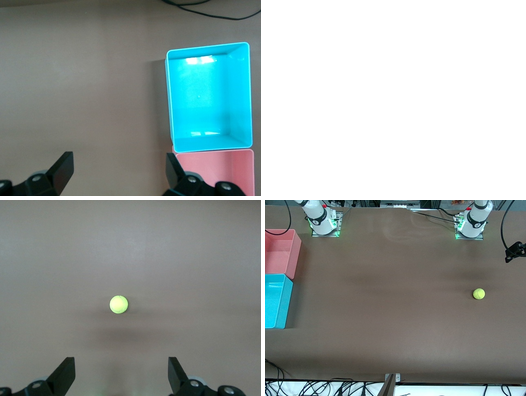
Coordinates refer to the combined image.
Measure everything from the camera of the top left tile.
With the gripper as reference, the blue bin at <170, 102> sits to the right.
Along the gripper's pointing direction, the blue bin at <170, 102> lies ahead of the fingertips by 13 in.
